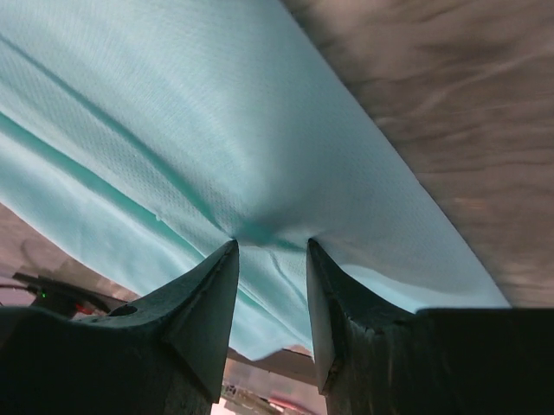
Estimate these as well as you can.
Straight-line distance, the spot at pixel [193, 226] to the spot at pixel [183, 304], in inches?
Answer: roughly 3.1 inches
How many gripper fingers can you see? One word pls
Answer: Two
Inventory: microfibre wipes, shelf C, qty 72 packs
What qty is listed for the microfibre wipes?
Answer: The listed quantity is 72 packs.
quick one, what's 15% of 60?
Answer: 15% of 60 is 9.
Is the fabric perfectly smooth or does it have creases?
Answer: Creased, with some folds
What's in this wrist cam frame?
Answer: A dark two-fingered gripper is over a pale blue-green cloth lying on a brownish surface, with some cables at the lower left.
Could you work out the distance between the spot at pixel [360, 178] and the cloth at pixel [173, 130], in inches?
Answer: roughly 2.5 inches
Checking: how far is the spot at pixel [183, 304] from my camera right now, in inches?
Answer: roughly 3.1 inches
